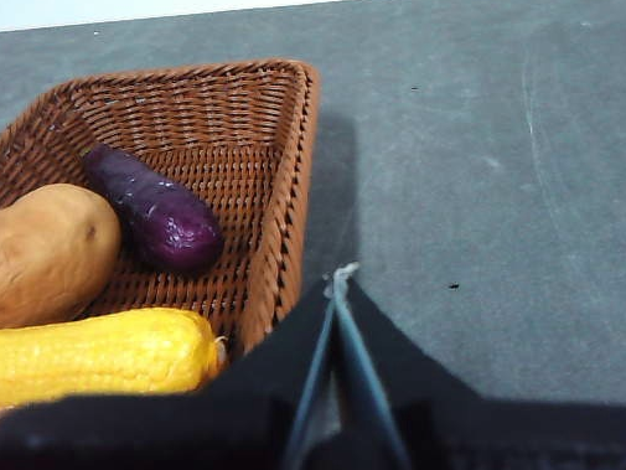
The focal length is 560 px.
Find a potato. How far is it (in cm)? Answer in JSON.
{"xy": [30, 262], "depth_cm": 23.8}
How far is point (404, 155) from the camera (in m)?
0.398
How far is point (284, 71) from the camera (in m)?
0.388
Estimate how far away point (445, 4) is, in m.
0.663
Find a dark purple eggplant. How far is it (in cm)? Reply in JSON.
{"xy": [171, 226], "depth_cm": 27.2}
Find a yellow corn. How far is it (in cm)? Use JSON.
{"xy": [146, 350], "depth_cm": 20.5}
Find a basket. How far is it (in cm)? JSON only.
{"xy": [228, 129], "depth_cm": 40.3}
